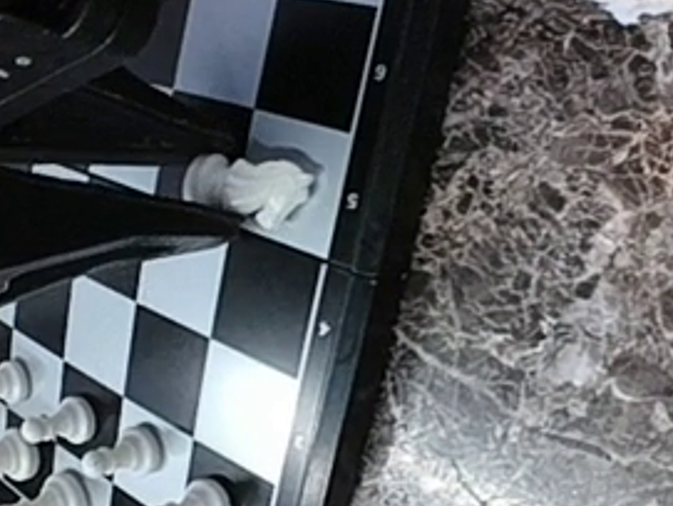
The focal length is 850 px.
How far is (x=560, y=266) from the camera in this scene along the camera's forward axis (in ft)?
0.634

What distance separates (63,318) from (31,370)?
0.029m

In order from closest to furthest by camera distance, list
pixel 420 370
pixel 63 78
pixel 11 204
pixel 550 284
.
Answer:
pixel 63 78
pixel 11 204
pixel 550 284
pixel 420 370

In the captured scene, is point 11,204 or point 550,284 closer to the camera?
point 11,204

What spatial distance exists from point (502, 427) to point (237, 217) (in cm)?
8.4

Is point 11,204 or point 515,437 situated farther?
point 515,437

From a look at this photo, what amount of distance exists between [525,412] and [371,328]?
43 mm

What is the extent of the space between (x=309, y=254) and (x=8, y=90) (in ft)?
0.370

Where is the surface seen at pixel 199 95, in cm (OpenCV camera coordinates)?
(-3.8, -4.4, 23.3)

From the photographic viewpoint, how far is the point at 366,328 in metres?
0.209

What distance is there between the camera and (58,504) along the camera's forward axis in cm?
26.8

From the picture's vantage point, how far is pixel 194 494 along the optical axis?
23.4 centimetres

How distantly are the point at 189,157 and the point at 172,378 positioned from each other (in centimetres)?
6.8

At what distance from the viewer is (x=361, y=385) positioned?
214 millimetres

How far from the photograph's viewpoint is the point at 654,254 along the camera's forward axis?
7.09 inches

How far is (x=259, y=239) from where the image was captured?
0.732 feet

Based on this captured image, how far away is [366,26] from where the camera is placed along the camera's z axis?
0.201m

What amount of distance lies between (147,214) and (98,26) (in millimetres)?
93

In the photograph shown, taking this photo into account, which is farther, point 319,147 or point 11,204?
point 319,147

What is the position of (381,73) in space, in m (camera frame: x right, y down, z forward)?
(0.011, -0.043, 0.199)

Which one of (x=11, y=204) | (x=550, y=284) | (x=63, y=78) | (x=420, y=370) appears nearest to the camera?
(x=63, y=78)

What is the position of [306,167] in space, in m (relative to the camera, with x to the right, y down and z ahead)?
(-0.007, -0.022, 0.213)

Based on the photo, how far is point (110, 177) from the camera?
255 mm
